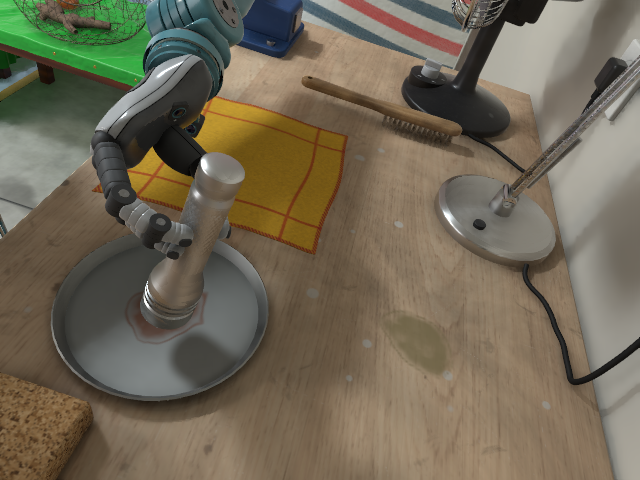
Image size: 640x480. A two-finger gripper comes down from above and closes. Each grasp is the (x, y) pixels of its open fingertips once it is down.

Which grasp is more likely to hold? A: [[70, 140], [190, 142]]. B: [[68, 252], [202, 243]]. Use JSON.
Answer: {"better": "A", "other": "finger_hits_object"}

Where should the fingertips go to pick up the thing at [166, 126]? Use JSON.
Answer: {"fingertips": [[122, 79], [208, 124]]}

